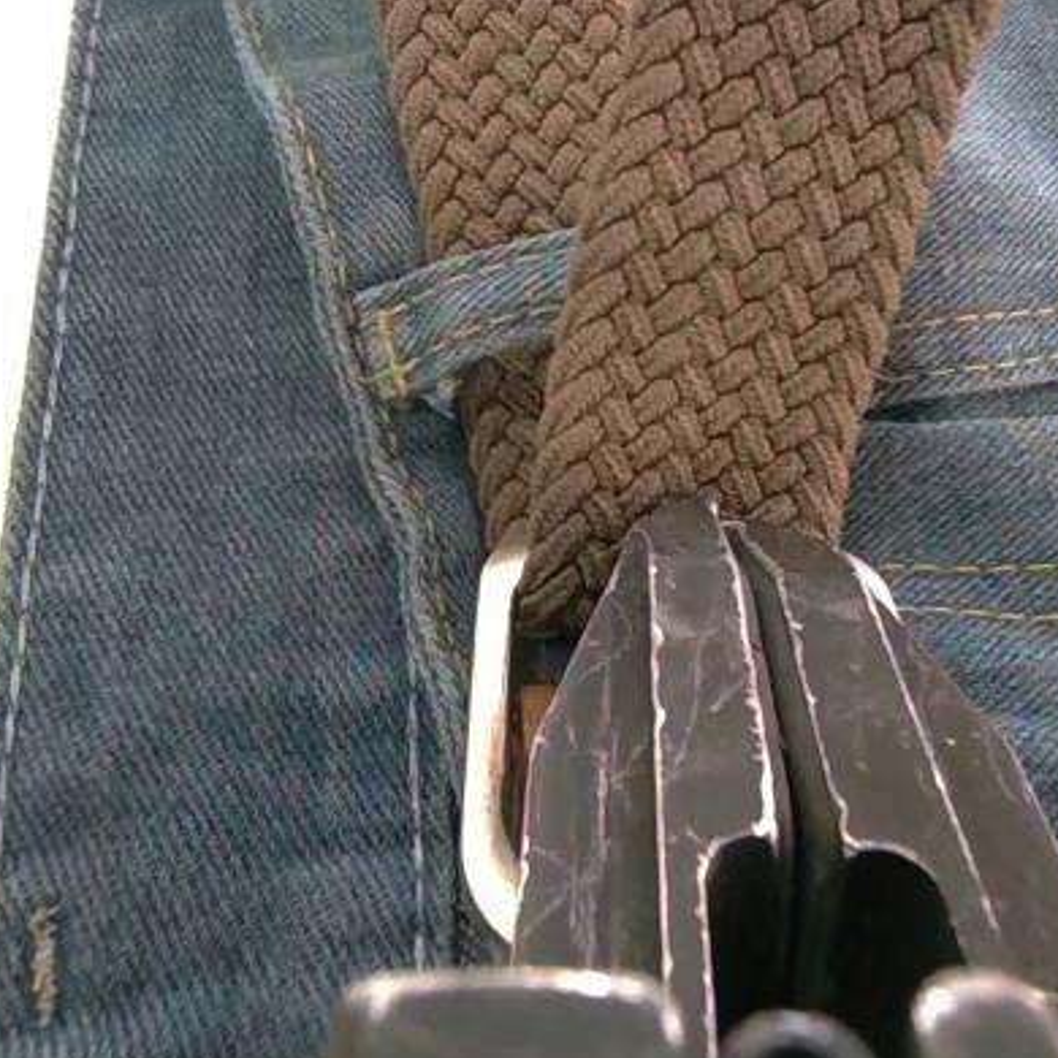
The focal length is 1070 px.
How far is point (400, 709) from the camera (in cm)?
9.8
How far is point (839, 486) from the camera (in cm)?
10.0
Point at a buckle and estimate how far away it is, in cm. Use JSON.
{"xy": [492, 731], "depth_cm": 9.0}
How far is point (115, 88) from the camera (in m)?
0.130
